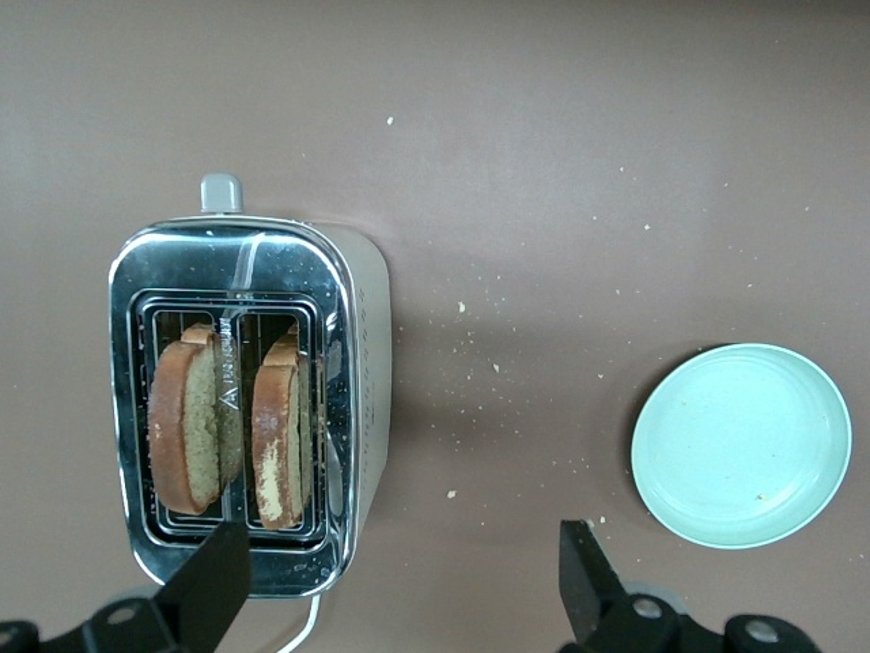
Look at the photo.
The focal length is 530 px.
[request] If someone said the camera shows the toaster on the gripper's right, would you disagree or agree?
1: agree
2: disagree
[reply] 2
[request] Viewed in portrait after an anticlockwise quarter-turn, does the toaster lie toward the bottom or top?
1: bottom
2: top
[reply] 1
